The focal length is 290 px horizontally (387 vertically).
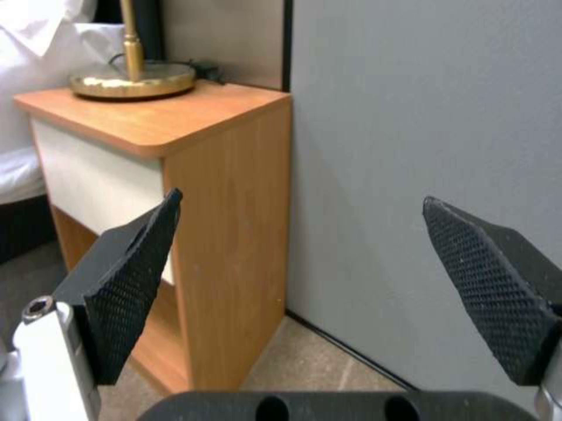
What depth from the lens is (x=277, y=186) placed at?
0.565 m

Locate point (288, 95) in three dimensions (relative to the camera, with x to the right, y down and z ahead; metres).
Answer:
(0.012, -0.165, 0.545)

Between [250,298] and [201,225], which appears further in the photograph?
[250,298]

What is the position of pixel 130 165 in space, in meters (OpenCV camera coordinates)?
(-0.190, -0.042, 0.353)

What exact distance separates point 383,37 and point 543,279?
444 millimetres

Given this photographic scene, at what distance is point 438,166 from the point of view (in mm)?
444

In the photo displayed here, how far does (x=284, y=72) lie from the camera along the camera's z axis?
1.833ft

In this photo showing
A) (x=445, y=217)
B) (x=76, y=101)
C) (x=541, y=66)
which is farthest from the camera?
(x=76, y=101)

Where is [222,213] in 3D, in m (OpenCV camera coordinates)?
(-0.089, 0.004, 0.423)

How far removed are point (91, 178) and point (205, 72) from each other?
311 mm

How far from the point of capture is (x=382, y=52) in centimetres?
45.5

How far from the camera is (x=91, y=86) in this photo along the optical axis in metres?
0.449

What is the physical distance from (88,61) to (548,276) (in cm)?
74.3

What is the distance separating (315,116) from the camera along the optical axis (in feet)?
1.783

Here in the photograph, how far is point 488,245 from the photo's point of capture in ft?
0.282

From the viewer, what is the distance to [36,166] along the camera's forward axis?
0.538 m

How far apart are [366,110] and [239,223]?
0.854 ft

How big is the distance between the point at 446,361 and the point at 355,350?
6.99 inches

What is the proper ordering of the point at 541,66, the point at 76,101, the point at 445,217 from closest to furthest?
the point at 445,217
the point at 541,66
the point at 76,101

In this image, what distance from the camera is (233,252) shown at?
46.7cm

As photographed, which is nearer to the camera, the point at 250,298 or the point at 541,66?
the point at 541,66

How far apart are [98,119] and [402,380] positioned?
633mm
